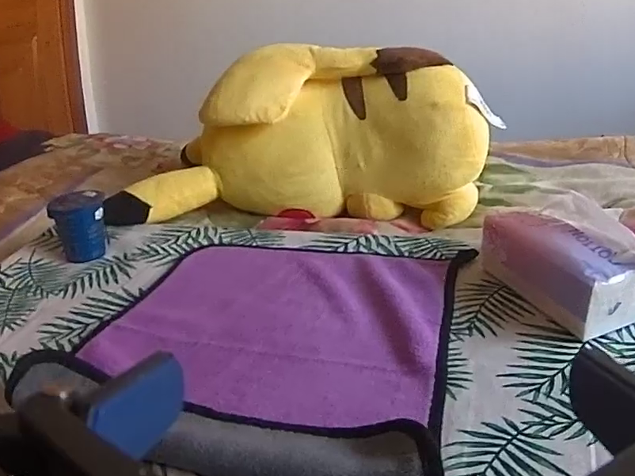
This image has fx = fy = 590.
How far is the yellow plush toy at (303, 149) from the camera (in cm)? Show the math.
True span ~ 21.4 cm
Endpoints: (303, 210), (305, 45)
Span in pixels = sqrt((305 - 303)**2 + (210 - 45)**2) = 165 px
Depth = focal length * true span / span in pixels = 590 * 21.4 / 165 = 76.5 cm
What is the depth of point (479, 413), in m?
0.365
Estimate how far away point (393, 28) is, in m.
1.669
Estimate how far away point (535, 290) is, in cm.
48.3
